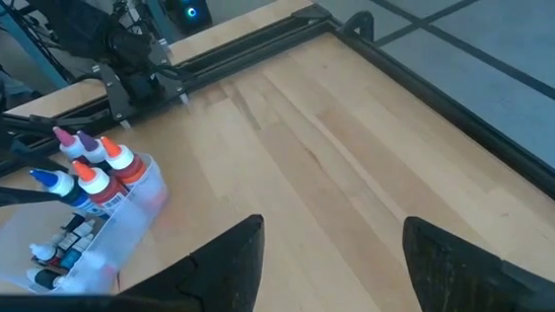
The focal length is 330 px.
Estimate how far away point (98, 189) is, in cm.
36.7
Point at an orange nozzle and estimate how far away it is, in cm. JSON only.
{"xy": [86, 173], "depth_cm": 35.6}
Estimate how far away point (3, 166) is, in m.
0.53
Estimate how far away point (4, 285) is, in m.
0.40
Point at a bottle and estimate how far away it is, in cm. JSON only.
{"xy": [107, 191], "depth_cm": 37.3}
